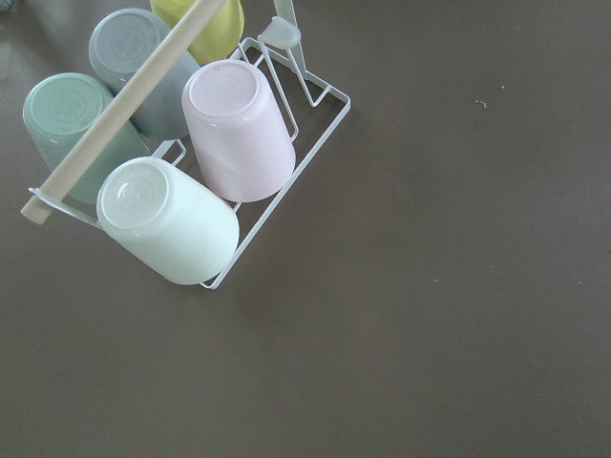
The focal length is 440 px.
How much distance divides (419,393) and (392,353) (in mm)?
39

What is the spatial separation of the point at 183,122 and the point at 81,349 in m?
0.24

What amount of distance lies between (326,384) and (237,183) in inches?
7.59

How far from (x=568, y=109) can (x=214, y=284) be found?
0.37 metres

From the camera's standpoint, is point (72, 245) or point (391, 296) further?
point (72, 245)

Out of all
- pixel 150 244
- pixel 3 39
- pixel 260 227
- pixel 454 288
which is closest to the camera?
pixel 150 244

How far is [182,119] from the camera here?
13.41 inches

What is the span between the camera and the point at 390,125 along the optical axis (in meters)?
0.43

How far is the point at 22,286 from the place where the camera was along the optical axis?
1.419 ft

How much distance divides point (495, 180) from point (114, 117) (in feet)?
1.07

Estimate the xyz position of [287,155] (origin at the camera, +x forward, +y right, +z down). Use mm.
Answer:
(330, -13, -57)

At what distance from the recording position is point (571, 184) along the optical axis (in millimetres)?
404

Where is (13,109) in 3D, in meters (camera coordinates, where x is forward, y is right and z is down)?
(0.480, -0.317, -0.133)

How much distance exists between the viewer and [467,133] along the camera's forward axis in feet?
1.39

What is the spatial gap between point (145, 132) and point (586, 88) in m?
0.41

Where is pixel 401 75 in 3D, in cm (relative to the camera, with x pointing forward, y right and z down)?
(44.3, 9.5, -15.5)

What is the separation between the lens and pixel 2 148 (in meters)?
0.47

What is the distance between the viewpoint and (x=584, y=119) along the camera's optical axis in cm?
41.6

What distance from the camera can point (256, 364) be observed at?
396 mm

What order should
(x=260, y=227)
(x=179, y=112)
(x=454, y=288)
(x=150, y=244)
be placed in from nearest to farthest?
(x=150, y=244) → (x=179, y=112) → (x=454, y=288) → (x=260, y=227)

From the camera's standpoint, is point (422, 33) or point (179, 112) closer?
point (179, 112)

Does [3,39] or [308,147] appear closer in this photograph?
[308,147]

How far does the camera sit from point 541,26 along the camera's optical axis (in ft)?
1.45
